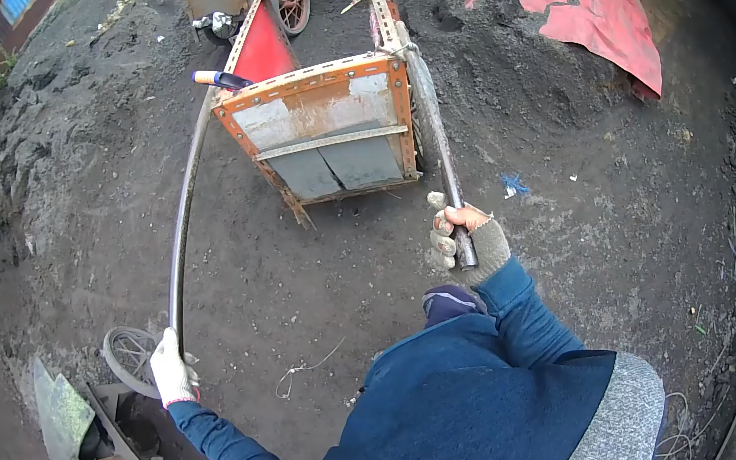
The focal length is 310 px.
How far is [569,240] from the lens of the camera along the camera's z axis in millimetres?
1290

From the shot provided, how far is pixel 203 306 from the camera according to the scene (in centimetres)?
150.7

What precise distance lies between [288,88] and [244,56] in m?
0.44

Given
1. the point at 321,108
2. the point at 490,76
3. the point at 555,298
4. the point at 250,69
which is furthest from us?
the point at 490,76

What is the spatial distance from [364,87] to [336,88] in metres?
0.07

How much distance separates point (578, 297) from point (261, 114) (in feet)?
4.96

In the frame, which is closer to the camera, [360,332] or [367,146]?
[367,146]

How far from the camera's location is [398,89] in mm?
719

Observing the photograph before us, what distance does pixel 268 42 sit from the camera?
1.09 metres

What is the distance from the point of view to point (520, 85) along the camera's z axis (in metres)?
1.48

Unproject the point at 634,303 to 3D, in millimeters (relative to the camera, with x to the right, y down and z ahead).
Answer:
(1332, 401, 1086)

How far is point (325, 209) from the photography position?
1.53 metres

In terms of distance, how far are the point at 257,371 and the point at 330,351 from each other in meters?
0.41

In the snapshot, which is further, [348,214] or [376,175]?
[348,214]

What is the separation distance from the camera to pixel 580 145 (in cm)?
138.9

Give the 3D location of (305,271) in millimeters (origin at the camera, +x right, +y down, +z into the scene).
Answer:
(-308, 207, 1489)

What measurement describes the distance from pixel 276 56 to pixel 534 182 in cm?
139.6

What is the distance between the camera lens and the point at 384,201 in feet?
4.93

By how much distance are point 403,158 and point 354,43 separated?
1438 millimetres

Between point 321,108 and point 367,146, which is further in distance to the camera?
point 367,146

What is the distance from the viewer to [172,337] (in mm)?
455

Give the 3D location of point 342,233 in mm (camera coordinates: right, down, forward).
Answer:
(-124, 16, 1517)

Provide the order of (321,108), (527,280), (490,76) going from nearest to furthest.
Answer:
(527,280), (321,108), (490,76)
